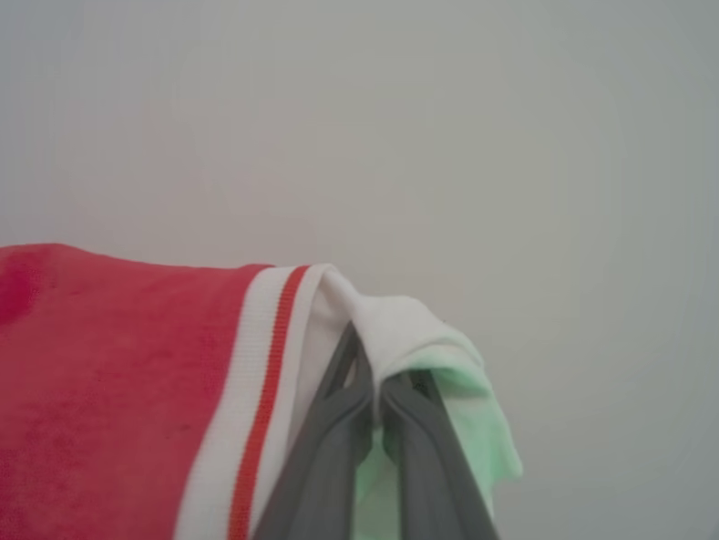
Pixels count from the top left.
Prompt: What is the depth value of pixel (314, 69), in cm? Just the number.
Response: 22.8

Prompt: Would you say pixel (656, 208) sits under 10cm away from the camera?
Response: no

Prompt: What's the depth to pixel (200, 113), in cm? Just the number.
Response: 23.8

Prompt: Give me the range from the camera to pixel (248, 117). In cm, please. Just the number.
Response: 23.5

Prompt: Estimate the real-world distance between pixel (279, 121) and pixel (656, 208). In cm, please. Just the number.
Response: 19.6

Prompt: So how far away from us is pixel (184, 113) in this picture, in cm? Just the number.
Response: 23.9

